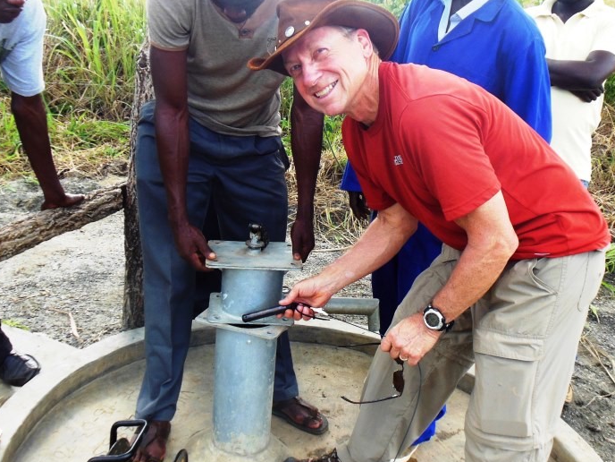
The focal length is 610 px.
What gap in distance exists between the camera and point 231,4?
2088 mm

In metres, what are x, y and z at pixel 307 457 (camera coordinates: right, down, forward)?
(0.01, 0.95, 2.62)

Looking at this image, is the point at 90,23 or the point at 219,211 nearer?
the point at 219,211

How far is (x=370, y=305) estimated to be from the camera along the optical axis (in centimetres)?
224

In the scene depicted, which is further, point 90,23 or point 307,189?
point 90,23

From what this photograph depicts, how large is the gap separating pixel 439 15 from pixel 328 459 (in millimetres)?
1804

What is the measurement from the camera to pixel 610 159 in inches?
210

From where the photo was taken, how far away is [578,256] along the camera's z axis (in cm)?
179

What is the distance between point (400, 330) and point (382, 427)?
56 centimetres

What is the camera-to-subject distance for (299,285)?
2.15 meters

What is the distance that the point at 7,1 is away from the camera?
223 centimetres

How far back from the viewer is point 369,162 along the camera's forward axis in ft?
6.30

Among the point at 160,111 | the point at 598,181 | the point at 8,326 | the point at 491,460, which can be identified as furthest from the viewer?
the point at 598,181

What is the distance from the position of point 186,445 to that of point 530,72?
2001 mm

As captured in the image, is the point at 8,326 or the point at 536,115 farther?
the point at 8,326

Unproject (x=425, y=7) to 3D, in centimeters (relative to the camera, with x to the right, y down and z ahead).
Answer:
(49, -92, 248)

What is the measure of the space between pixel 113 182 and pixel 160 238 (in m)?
3.20

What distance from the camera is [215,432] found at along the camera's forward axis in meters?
2.49

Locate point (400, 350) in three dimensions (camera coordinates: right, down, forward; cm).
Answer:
(29, 36, 188)

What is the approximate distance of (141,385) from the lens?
276 centimetres

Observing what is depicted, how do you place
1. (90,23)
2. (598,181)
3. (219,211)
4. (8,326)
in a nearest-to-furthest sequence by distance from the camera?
(219,211) < (8,326) < (598,181) < (90,23)

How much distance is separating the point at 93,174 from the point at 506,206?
178 inches

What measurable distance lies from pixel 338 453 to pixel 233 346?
60 cm
